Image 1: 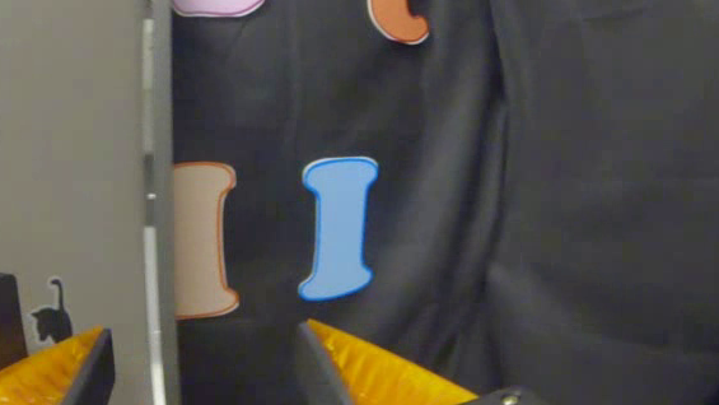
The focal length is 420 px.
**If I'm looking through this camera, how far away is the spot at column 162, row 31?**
The spot at column 162, row 31 sits about 27.3cm away.

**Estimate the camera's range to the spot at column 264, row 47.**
Around 69.2cm.

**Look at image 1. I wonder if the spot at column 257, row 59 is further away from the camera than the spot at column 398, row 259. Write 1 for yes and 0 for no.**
0

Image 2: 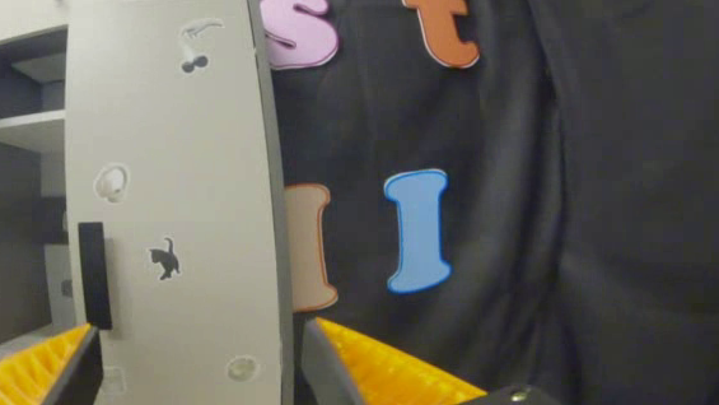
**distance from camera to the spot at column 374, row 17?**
96.1cm, roughly.

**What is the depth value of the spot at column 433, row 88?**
Around 99.5cm.

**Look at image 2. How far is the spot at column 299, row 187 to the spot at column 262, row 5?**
About 52.1cm.

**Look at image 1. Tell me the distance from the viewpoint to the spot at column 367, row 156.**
Depth: 82.1cm.

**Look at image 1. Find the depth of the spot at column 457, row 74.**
It's about 93.3cm away.

